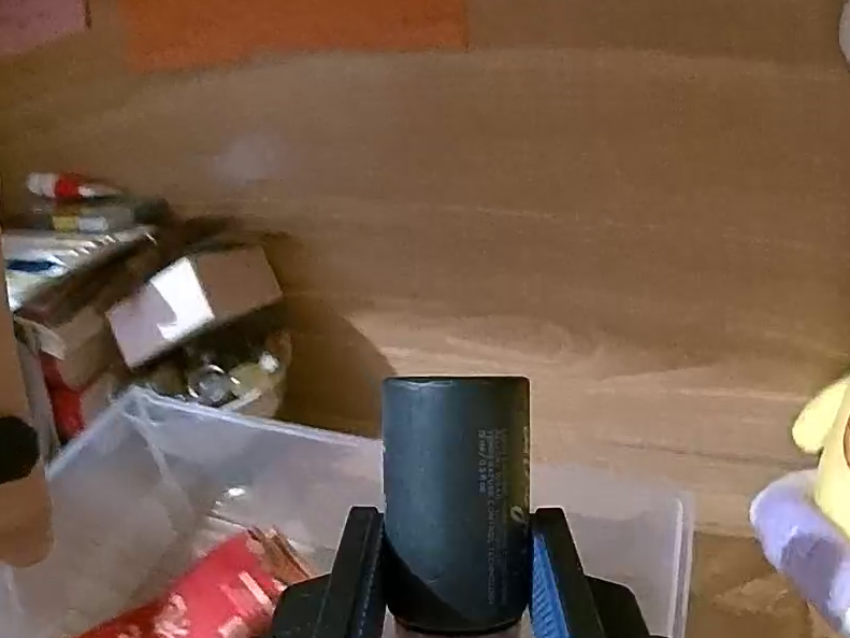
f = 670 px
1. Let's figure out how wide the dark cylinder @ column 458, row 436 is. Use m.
Roughly 0.023 meters
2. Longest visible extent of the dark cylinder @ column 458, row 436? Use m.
Roughly 0.041 meters
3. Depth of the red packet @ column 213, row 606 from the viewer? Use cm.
Roughly 25.2 centimeters
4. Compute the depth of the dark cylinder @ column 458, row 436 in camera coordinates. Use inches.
Roughly 4.0 inches
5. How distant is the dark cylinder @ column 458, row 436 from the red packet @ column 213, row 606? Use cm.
Roughly 20.1 centimeters
